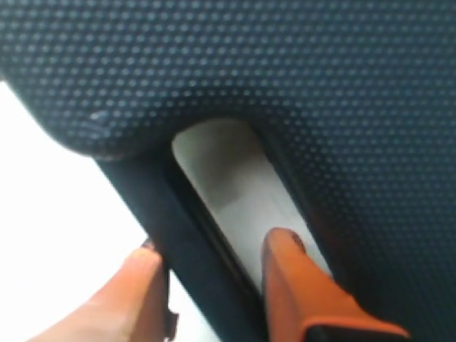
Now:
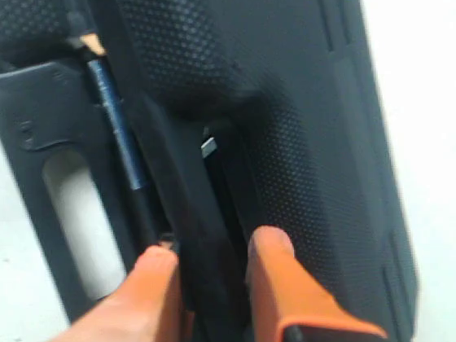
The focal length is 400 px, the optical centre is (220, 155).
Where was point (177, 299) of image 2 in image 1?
on the gripper
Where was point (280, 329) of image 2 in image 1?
on the gripper
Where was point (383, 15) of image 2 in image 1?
out of view
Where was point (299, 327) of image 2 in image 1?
on the gripper
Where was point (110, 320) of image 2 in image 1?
on the gripper
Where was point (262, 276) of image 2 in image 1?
on the gripper
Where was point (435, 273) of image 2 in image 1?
out of view
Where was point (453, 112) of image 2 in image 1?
out of view
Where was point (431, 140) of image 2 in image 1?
out of view
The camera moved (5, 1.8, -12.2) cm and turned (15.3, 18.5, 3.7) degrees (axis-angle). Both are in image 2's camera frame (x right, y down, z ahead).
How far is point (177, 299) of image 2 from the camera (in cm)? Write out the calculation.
In image 1: it moves with the camera, so can't triangulate
Estimated depth ≈ 10.5 cm
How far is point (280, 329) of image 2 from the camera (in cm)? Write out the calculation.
In image 1: it moves with the camera, so can't triangulate
Estimated depth ≈ 7.6 cm
